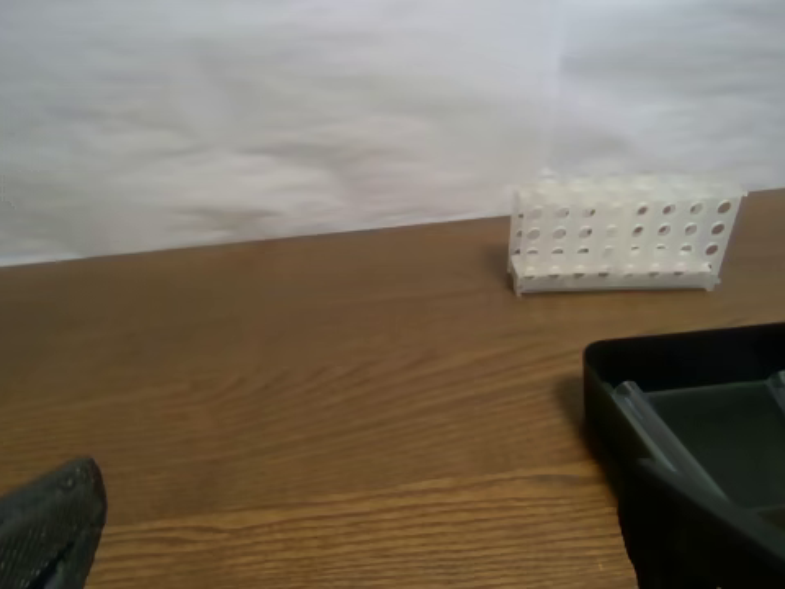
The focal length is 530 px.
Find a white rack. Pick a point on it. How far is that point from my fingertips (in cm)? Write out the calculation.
Where the fingertips would meet: pixel (358, 492), depth ≈ 9.6 cm
White rack: pixel (619, 231), depth ≈ 46.4 cm
Ahead = object depth - fingertip depth = 46.4 - 9.6 = 36.8 cm
Right of the fingertips ≈ 23.0 cm
Down from the fingertips ≈ -9.3 cm
Distance = √(ahead² + right² + down²) = √(36.8² + 23.0² + (-9.3)²) = 44.4 cm
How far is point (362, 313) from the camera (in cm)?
48.1
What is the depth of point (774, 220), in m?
0.593
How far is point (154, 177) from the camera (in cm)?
58.9
